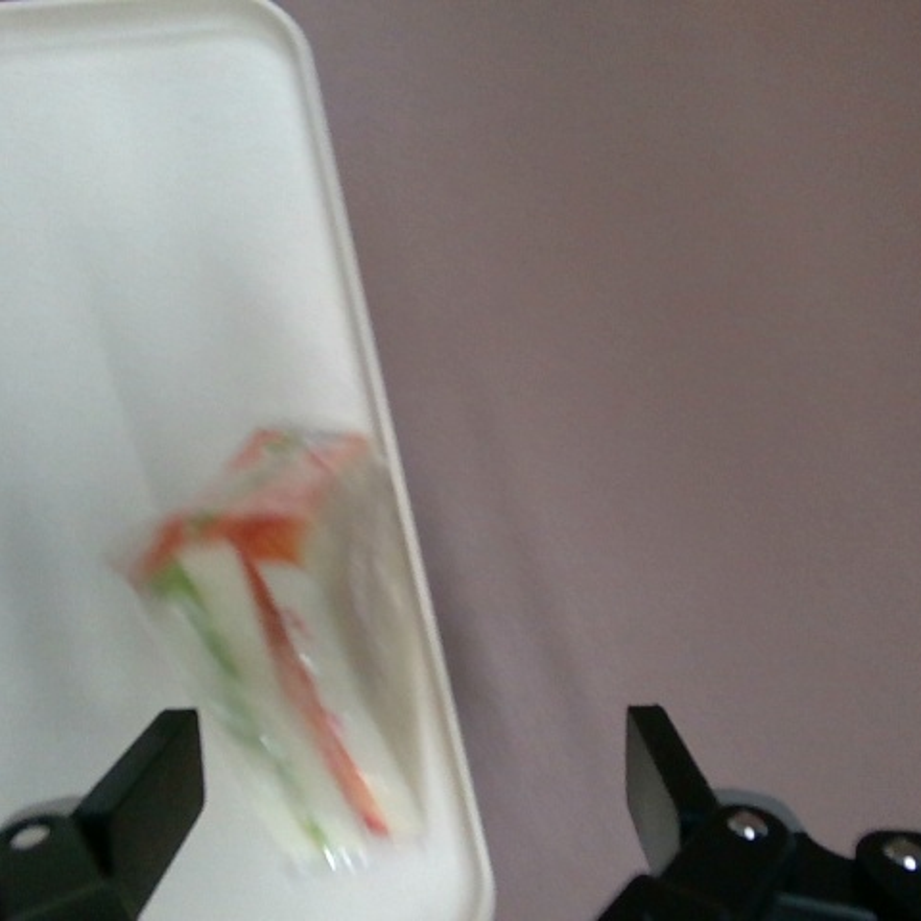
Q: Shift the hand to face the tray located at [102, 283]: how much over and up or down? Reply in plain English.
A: I'd say 127 mm to the left and 104 mm up.
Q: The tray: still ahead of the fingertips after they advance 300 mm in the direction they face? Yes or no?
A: no
